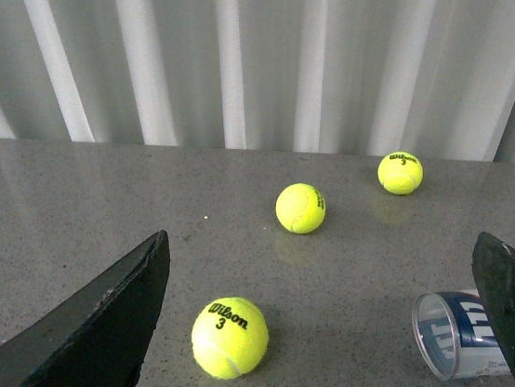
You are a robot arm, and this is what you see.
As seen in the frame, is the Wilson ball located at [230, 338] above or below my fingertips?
The Wilson ball located at [230, 338] appears below the fingertips in the frame.

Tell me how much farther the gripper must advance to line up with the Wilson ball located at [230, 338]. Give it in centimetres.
Looking down the gripper's axis, the fingertips are behind the Wilson ball located at [230, 338] by 12.0 cm.

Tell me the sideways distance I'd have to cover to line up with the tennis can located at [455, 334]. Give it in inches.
To line the gripper up with the tennis can located at [455, 334], it needs to move 5.2 in right.

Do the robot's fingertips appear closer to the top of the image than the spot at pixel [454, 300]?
Yes.

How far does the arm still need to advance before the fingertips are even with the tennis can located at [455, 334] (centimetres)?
Depth-wise, along the approach, the tennis can located at [455, 334] lies in front of the fingers by 11.4 cm.

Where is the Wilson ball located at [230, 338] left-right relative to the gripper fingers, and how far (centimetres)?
Relative to the jaws, the side-to-side position of the Wilson ball located at [230, 338] is 5.4 cm left.

